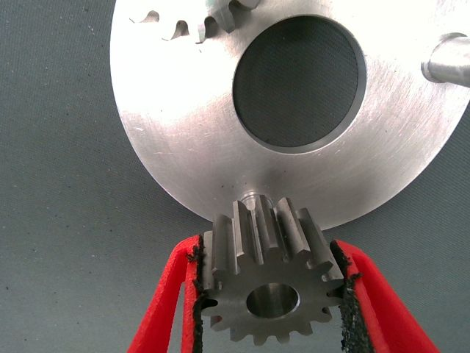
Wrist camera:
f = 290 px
Q1. What does the gear at pixel (273, 276) measure across?
A1. 3.9 cm

Q2. How far from the camera would you say the round silver metal disc at pixel (186, 132) is?
A2. 11.5 cm

